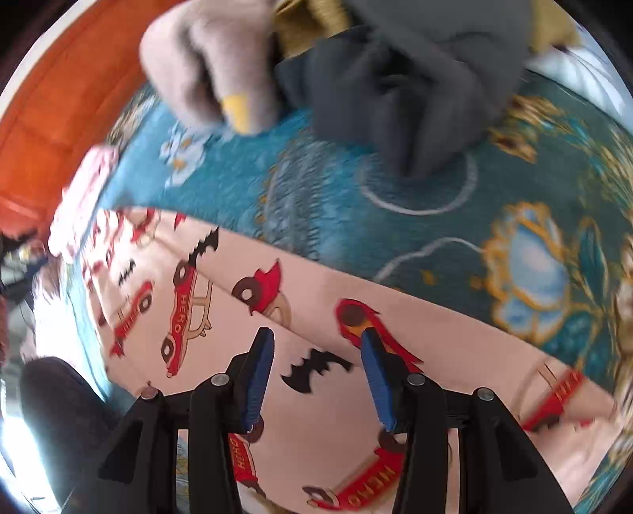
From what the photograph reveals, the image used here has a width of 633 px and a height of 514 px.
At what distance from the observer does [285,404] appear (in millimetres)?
125

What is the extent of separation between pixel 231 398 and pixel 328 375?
0.06 metres

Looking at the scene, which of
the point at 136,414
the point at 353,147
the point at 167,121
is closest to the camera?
the point at 136,414

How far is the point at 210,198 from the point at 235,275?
0.08 metres

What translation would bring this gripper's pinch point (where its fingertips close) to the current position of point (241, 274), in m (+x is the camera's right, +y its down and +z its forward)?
(-0.050, -0.032, 0.026)

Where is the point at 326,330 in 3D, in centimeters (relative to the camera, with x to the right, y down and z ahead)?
(0.6, 3.4, 12.9)

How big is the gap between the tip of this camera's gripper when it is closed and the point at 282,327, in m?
0.02

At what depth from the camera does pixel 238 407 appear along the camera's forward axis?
6.7 cm

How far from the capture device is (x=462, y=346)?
0.334ft

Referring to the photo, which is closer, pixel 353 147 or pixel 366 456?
pixel 366 456

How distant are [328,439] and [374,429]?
27 mm

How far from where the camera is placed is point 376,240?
0.13 meters

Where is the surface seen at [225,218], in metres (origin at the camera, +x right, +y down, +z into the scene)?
(-0.068, -0.037, 0.174)

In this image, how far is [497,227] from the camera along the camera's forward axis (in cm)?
10.5

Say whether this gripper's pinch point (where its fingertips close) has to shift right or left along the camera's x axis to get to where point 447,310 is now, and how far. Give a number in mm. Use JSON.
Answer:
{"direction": "right", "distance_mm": 66}

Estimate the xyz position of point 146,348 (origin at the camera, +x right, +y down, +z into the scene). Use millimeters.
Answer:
(-154, 74, 174)

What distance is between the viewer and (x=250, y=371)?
0.269 feet

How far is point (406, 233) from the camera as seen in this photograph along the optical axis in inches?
4.88

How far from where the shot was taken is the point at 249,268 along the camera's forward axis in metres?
0.15

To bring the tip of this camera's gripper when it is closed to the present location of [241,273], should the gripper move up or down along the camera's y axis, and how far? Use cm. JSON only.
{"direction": "up", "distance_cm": 3.3}

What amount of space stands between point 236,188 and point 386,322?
0.14 m

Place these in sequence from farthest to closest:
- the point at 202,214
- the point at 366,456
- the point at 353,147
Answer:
the point at 202,214
the point at 353,147
the point at 366,456

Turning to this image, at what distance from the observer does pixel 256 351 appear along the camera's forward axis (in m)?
0.10

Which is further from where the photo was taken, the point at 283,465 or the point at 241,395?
the point at 283,465

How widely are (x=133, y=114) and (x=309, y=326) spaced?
2.309ft

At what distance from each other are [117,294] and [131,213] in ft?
0.35
